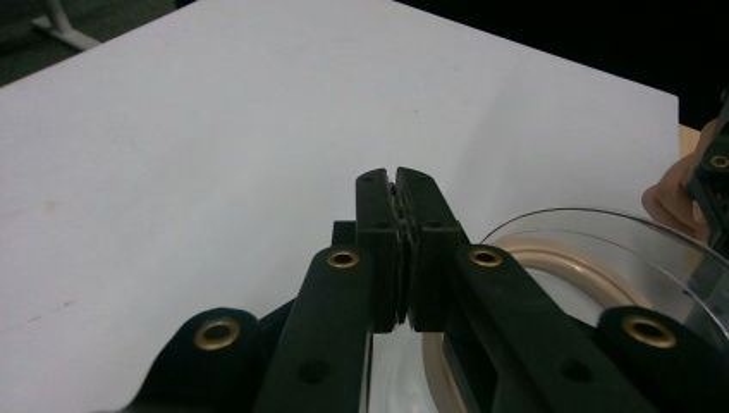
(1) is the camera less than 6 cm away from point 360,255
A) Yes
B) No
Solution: B)
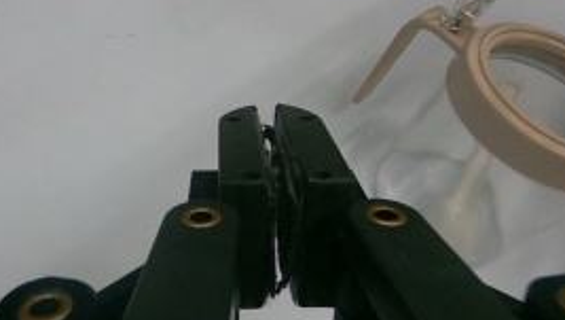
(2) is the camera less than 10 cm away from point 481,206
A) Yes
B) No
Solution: B)
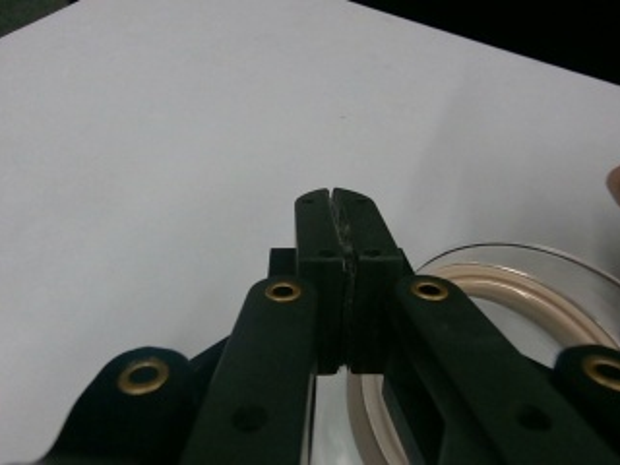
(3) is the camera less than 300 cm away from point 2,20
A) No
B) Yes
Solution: B)
